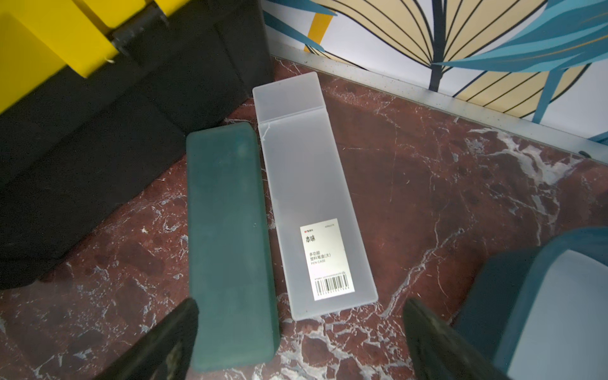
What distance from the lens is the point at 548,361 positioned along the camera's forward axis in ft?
0.374

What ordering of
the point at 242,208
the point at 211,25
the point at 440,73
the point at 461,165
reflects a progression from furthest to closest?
1. the point at 440,73
2. the point at 461,165
3. the point at 242,208
4. the point at 211,25

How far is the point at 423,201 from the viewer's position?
0.208m

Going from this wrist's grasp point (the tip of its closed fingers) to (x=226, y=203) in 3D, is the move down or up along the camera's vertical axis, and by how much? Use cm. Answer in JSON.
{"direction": "up", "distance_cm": 3.7}

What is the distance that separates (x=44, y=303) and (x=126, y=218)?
0.104 meters

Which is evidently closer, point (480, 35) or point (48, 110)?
point (48, 110)

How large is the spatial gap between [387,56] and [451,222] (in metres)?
0.184

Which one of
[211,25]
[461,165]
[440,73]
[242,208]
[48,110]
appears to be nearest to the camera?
[48,110]

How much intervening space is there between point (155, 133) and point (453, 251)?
28.6 cm

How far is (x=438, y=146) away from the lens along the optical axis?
0.222m

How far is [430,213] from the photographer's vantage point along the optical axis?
0.673ft

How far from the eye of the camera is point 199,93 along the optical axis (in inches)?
7.57

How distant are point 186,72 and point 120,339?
0.760ft

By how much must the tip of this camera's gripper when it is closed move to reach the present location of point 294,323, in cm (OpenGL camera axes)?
(-0.4, -6.1, -9.3)

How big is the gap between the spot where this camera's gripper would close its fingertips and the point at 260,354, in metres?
0.097

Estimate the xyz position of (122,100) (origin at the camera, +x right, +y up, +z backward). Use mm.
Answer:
(-122, 56, -148)

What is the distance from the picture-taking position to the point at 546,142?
0.741 ft

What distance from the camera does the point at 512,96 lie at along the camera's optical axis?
22.8 cm

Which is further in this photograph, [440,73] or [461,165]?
[440,73]

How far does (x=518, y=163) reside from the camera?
21.1 cm

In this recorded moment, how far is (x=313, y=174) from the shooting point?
7.45 inches

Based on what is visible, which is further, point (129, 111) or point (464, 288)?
point (464, 288)

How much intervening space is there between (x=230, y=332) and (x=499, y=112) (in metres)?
0.347

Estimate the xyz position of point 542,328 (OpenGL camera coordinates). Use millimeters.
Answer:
(135, -73, -118)

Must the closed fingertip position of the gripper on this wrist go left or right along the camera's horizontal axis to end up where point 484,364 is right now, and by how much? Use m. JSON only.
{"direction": "right", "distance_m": 0.053}

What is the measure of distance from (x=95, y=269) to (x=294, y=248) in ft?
0.688

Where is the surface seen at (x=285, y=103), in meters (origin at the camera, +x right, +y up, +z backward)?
(-0.013, 0.079, -0.216)
